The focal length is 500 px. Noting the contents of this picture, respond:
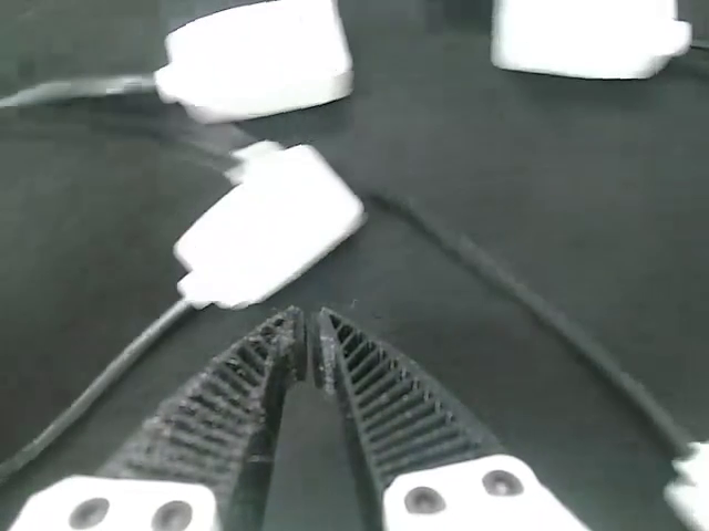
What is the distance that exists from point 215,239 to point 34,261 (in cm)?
6.3

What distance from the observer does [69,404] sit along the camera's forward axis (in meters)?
0.164

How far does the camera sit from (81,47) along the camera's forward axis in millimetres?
179

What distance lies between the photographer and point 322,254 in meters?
0.169

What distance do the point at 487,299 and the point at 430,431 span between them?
8.8 centimetres

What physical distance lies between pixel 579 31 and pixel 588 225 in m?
0.064

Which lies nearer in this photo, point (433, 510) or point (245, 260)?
point (433, 510)

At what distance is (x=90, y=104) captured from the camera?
17.6 cm

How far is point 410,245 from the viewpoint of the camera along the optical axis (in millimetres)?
172

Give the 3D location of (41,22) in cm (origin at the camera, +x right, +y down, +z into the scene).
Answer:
(-11.0, -8.4, 18.0)

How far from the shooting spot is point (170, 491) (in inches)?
2.93

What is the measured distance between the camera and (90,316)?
0.167m

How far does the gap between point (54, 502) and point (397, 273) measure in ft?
0.388

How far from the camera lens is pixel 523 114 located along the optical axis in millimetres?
179

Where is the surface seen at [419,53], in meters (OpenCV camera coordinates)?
(0.025, -0.073, 0.181)

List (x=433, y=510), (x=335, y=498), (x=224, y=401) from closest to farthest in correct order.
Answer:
(x=433, y=510), (x=224, y=401), (x=335, y=498)

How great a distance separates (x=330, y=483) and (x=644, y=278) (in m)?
0.125

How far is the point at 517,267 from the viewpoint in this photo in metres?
0.171

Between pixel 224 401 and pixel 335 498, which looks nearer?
pixel 224 401

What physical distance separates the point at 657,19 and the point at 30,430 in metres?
0.243

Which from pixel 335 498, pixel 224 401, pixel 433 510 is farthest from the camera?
pixel 335 498

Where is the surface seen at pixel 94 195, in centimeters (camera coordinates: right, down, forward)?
(-8.6, -2.1, 17.2)

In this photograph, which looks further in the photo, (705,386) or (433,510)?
(705,386)
